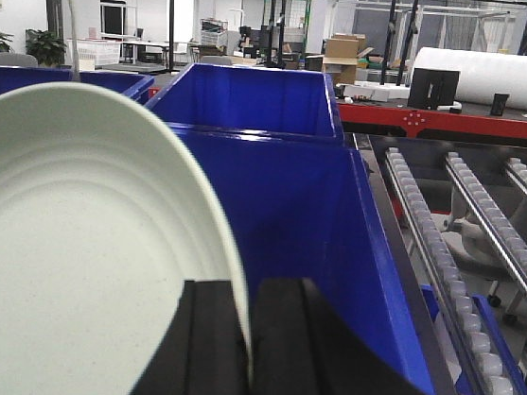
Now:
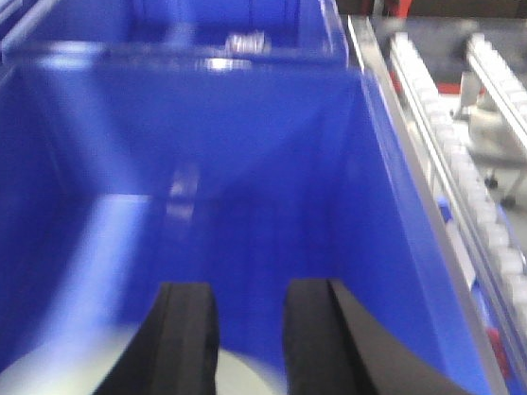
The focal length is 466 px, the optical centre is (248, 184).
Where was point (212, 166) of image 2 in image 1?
[247, 206]
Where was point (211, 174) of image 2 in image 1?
[246, 212]
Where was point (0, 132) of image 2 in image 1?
hidden
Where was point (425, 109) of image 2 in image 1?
[407, 197]
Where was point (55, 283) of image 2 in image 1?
hidden
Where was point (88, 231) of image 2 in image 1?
hidden
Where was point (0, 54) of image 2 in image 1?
hidden
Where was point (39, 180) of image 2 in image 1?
hidden
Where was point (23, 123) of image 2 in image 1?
hidden
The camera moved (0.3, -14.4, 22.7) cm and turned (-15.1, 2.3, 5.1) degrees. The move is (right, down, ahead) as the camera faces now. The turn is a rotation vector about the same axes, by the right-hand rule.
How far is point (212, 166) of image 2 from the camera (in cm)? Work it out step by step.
In image 1: (247, 206)
Lens distortion: small
Corrected for the turn = (247, 206) rotated by (15.1, -2.3, -5.1) degrees = (224, 83)
Disparity in y = 83 - 166 = -83 px
Pixels from centre = 83 - 184 = -101 px
Depth = (focal length · move down - pixels from centre · move ahead) / disparity = (466 · (-14.4) - (-101) · 22.7) / (-83) = (-6710.4 - (-2292.7)) / (-83) = -4417.7 / (-83) = 53.2 cm
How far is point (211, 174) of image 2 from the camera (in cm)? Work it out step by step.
In image 1: (246, 212)
Lens distortion: small
Corrected for the turn = (246, 212) rotated by (15.1, -2.3, -5.1) degrees = (224, 89)
Disparity in y = 89 - 174 = -85 px
Pixels from centre = 89 - 184 = -95 px
Depth = (focal length · move down - pixels from centre · move ahead) / disparity = (466 · (-14.4) - (-95) · 22.7) / (-85) = (-6710.4 - (-2156.5)) / (-85) = -4553.9 / (-85) = 53.6 cm
